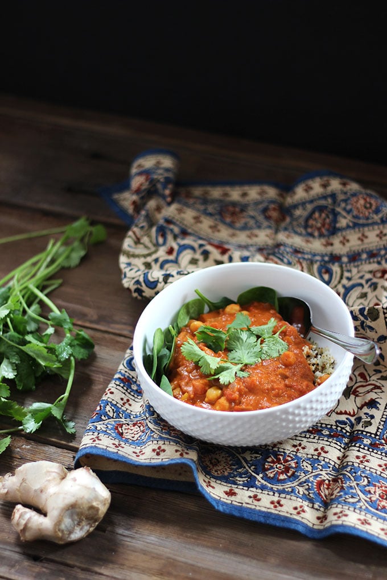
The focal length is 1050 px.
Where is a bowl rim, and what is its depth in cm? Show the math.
Position in the image: (231, 413)
Endpoints: (134, 352), (353, 332)
Size in the image = √((353 - 134)² + (352 - 332)²) = 220 px
Real size ≈ 15.8 cm
Depth = focal length × real size / size in the image = 1050 × 15.8 / 220 = 75.4 cm
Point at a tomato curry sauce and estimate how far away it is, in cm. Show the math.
Position in the image: (260, 376)
Endpoints: (168, 371), (325, 377)
Size in the image = √((325 - 168)² + (377 - 371)²) = 157 px
Real size ≈ 11.4 cm
Depth = focal length × real size / size in the image = 1050 × 11.4 / 157 = 76.2 cm
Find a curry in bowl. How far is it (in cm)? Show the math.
Position in the image: (236, 354)
Endpoints: (147, 354), (333, 359)
Size in the image = √((333 - 147)² + (359 - 354)²) = 186 px
Real size ≈ 13.8 cm
Depth = focal length × real size / size in the image = 1050 × 13.8 / 186 = 77.9 cm
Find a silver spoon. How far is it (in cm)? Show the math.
Position in the image: (305, 326)
Endpoints: (278, 301), (377, 357)
Size in the image = √((377 - 278)² + (357 - 301)²) = 114 px
Real size ≈ 8.9 cm
Depth = focal length × real size / size in the image = 1050 × 8.9 / 114 = 82.0 cm
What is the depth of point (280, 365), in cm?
76.7
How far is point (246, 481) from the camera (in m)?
0.76
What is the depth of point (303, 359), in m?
0.78
